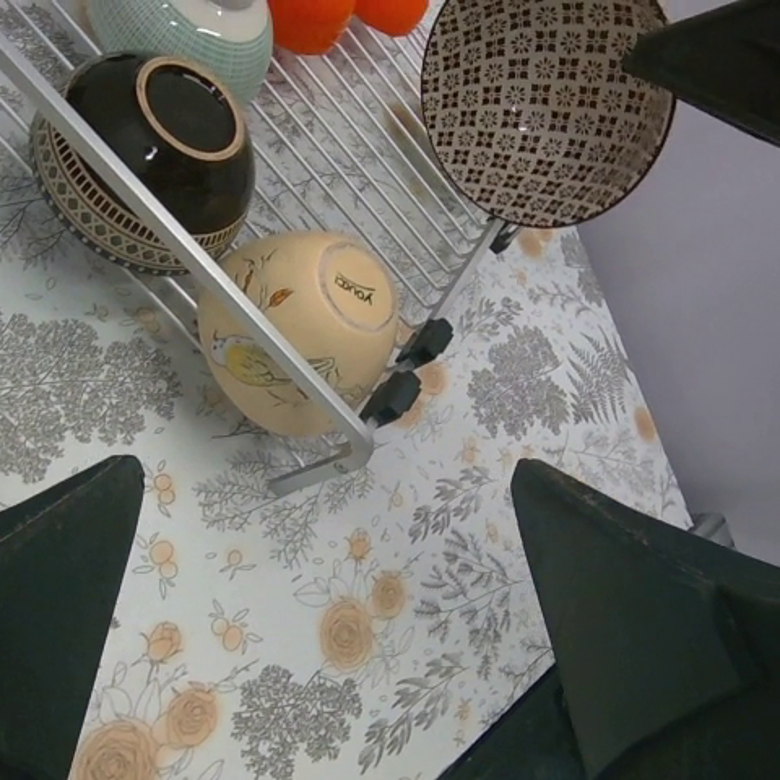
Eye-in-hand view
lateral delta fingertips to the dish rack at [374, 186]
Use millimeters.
I'd say 34 millimeters right.
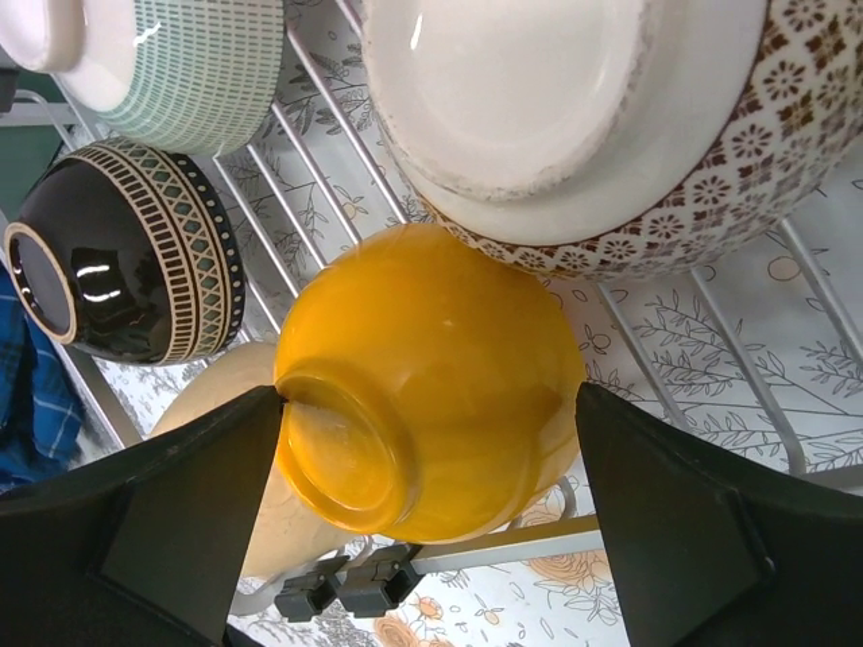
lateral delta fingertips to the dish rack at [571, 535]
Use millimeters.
I'd say 43 millimeters right.
